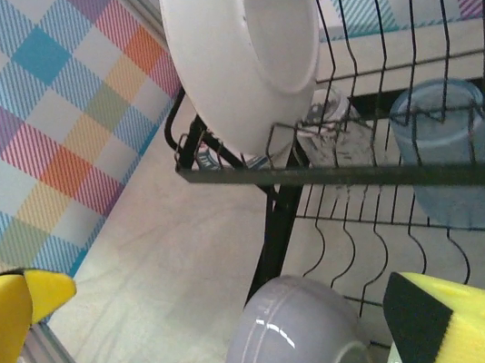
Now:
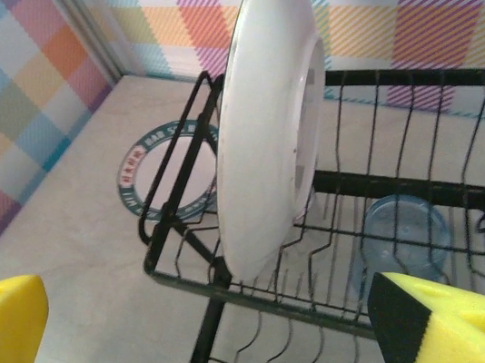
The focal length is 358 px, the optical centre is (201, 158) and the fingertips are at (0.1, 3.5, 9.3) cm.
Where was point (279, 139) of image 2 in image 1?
[226, 8]
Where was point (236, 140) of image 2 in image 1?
[175, 11]
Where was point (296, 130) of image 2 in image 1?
out of view
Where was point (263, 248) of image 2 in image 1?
[252, 122]
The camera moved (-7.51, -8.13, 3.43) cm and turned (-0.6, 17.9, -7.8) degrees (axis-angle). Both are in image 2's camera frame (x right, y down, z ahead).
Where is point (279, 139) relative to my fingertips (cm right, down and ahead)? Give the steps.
Same point in image 1: (226, 8)
Lens distortion: small
With the camera's turn undone = (226, 8) rotated by (0.6, -17.9, 7.8) degrees = (134, -2)
Disparity in x = 134 - 279 = -145 px
Pixels from centre = 134 - 201 = -67 px
Depth = (focal length * move right - pixels from centre * move ahead) / disparity = (358 * (-7.51) - (-67) * 3.43) / (-145) = (-2688.58 - (-229.81)) / (-145) = -2458.77 / (-145) = 17.0 cm
Right of the camera = (x - centre x) * depth / focal length = (279 - 201) * 17.0 / 358 = 3.7 cm
Down from the camera = (y - centre y) * depth / focal length = (139 - 158) * 17.0 / 358 = -0.9 cm
From the fingertips = (right, down, depth) - fingertips = (3.7, -0.9, 17.0) - (0.1, 3.5, 9.3) = (3.6, -4.4, 7.7) cm
Between the fingers? no
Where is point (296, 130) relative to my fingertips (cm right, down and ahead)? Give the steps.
Same point in image 1: out of view, so can't triangulate
Depth by eye ~ 17.6 cm
Right of the camera = (x - centre x) * depth / focal length = (296 - 201) * 17.6 / 358 = 4.7 cm
Down from the camera = (y - centre y) * depth / focal length = (130 - 158) * 17.6 / 358 = -1.4 cm
From the fingertips = (right, down, depth) - fingertips = (4.7, -1.4, 17.6) - (0.1, 3.5, 9.3) = (4.6, -4.9, 8.3) cm
Between the fingers? no
